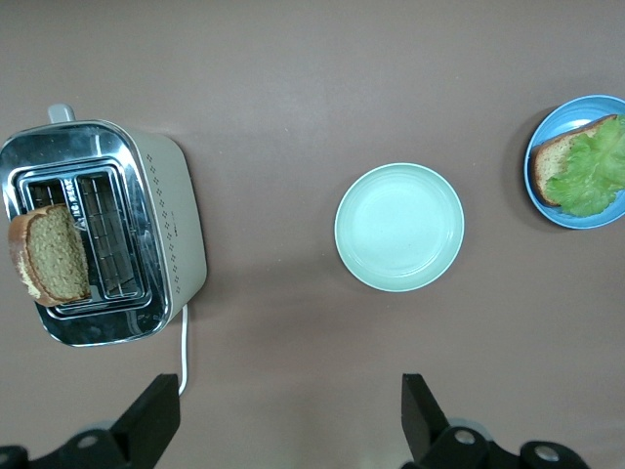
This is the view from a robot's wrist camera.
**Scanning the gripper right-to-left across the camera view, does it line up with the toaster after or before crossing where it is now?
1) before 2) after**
2)

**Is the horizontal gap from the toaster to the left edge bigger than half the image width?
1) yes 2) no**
2)

